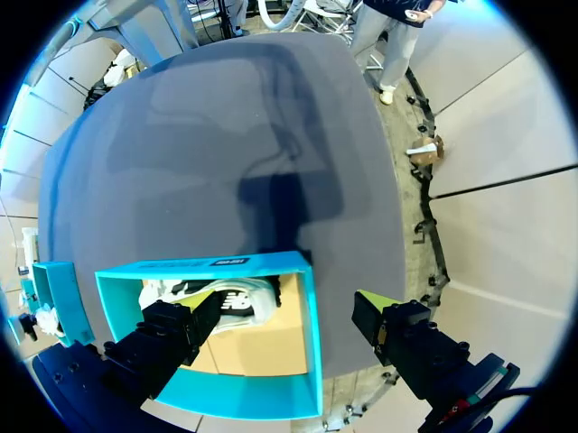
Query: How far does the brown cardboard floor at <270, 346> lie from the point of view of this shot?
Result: Somewhere near 33.6 centimetres.
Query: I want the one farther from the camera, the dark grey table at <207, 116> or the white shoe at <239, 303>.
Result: The dark grey table sits farther back.
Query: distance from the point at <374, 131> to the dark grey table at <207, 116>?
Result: It comes to 38.1 centimetres.
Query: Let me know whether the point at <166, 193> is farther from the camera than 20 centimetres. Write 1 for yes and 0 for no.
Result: 1
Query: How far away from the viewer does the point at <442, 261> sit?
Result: 117.2 centimetres or so.
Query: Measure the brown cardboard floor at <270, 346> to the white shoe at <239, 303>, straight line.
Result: It comes to 13.9 centimetres.
